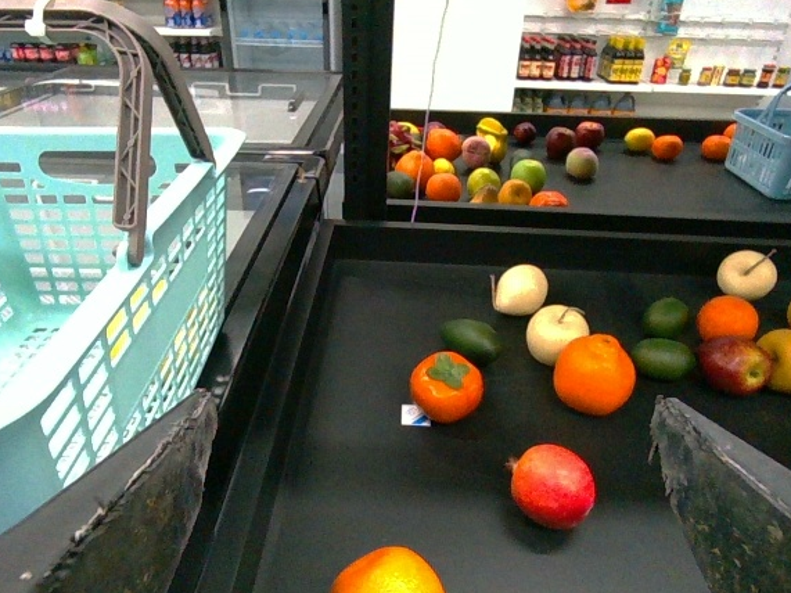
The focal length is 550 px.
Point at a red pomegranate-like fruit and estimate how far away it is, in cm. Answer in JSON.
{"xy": [552, 484], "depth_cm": 52.6}
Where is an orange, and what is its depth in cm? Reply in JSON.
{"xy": [388, 590], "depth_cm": 42.2}
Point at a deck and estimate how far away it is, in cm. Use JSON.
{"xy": [358, 428], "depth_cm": 66.8}
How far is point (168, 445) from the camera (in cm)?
8.4
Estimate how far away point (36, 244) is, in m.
0.538
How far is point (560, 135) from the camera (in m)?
1.549
